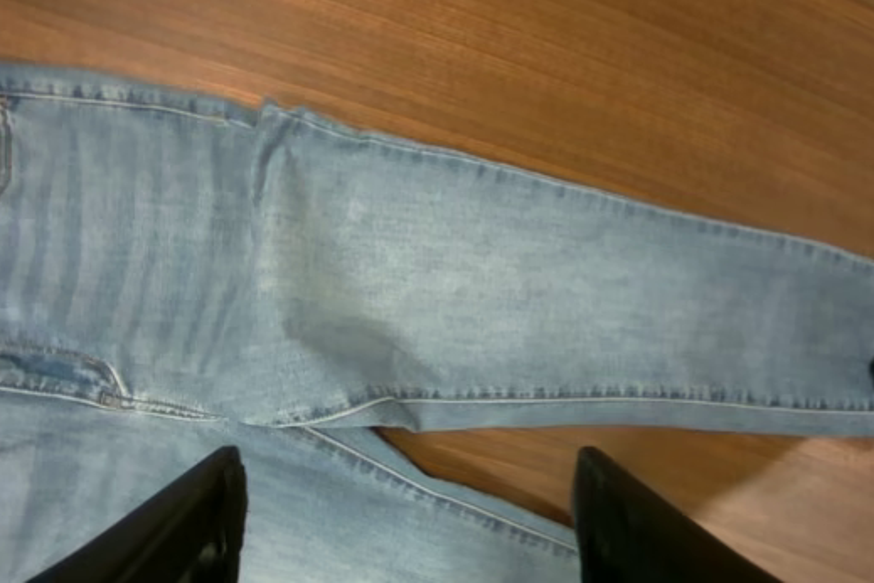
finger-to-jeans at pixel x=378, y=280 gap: 304 millimetres.
